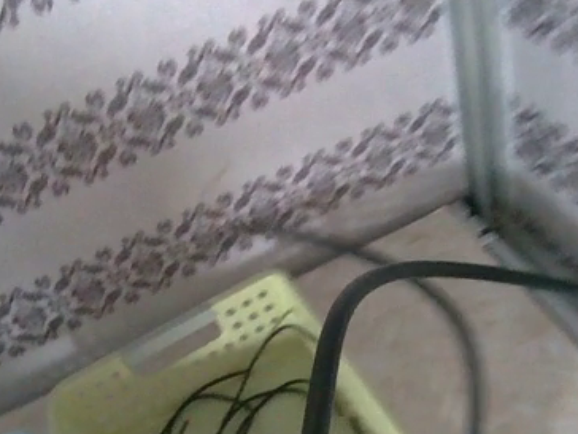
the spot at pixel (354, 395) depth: 0.431 m.
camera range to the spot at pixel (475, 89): 0.569 m.
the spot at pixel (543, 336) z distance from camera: 0.486 m.
